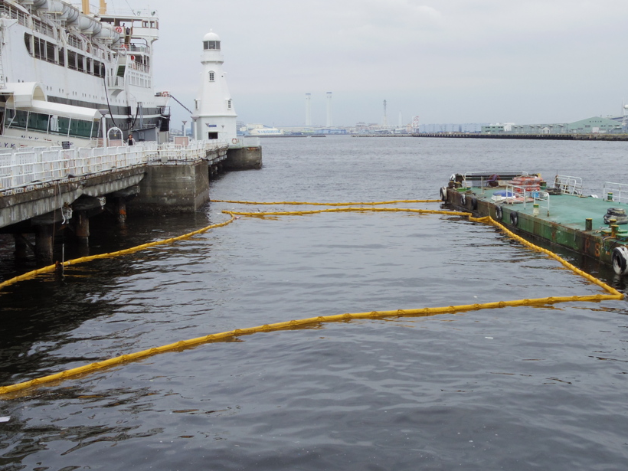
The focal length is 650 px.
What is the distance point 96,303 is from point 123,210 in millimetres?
15267

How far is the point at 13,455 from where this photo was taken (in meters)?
9.98

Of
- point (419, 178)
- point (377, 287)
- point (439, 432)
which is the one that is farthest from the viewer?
point (419, 178)

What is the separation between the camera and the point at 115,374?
1327 centimetres

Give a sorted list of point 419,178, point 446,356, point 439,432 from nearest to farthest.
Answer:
1. point 439,432
2. point 446,356
3. point 419,178

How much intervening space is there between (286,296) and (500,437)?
9.91 meters

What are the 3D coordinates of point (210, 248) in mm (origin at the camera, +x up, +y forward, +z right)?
(-540, 27442, -4274)

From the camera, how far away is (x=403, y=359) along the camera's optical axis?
1383 cm

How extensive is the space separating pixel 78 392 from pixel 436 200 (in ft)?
115

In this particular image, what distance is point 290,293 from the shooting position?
19.7 meters

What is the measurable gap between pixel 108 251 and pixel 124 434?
17.5 meters

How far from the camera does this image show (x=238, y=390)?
12378 millimetres

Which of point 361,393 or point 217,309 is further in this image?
point 217,309

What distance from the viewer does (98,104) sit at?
53.6 metres

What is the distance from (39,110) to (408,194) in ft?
96.9

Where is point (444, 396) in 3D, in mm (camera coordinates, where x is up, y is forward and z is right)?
(-2919, 11832, 2371)

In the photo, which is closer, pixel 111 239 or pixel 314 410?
pixel 314 410

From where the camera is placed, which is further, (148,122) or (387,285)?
(148,122)

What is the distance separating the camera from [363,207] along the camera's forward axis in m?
40.2

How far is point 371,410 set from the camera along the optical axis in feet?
37.1

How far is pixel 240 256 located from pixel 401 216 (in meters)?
14.4

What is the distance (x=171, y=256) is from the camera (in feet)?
84.6

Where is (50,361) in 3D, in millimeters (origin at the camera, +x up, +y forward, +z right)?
(-2641, 13967, -5493)
